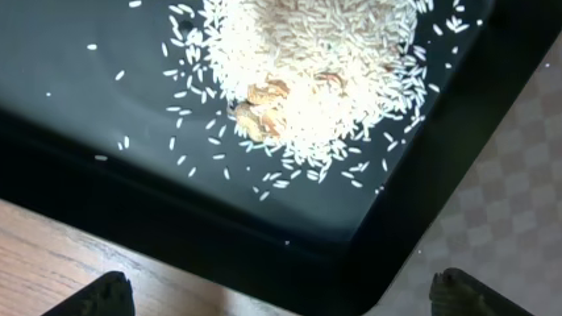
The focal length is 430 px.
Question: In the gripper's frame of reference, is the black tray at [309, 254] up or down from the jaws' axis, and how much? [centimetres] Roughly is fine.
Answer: down: 9 cm

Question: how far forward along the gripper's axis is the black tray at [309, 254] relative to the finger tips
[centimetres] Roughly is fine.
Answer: 12 cm

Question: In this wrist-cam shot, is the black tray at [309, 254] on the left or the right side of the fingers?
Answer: right

